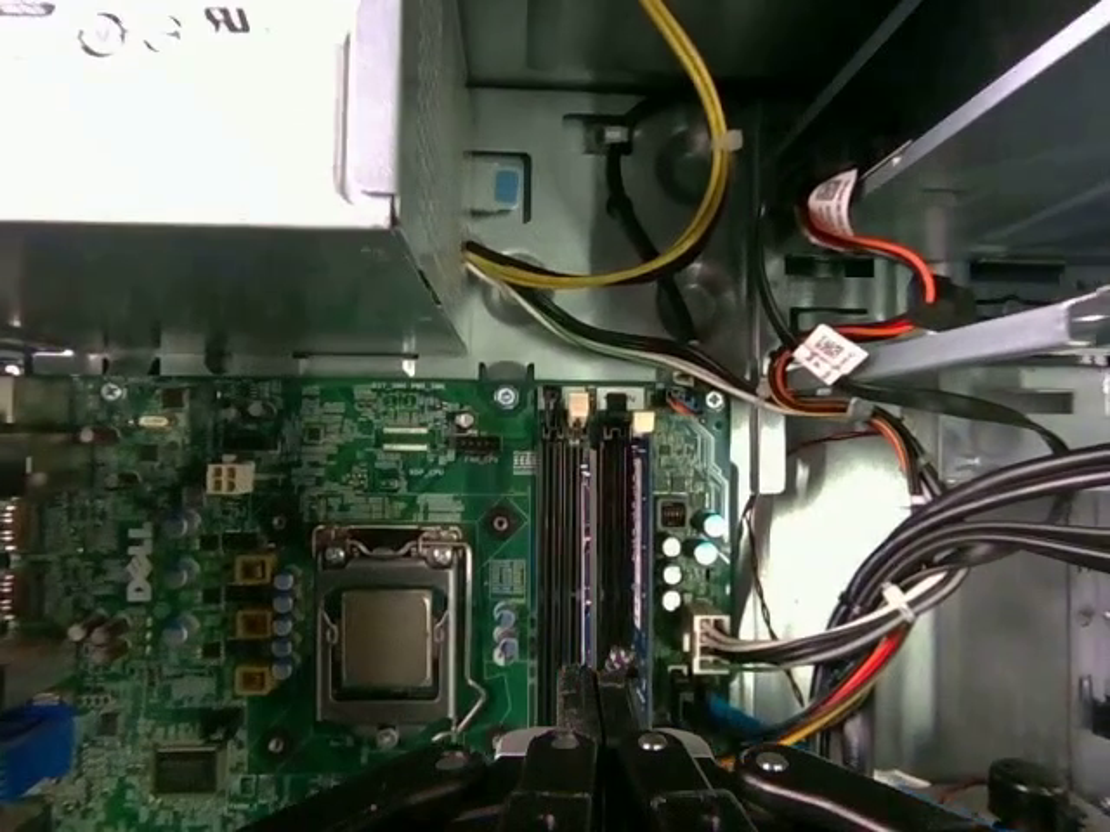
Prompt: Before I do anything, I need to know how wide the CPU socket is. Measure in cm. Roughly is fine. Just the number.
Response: 5

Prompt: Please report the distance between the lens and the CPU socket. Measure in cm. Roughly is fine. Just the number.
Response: 23

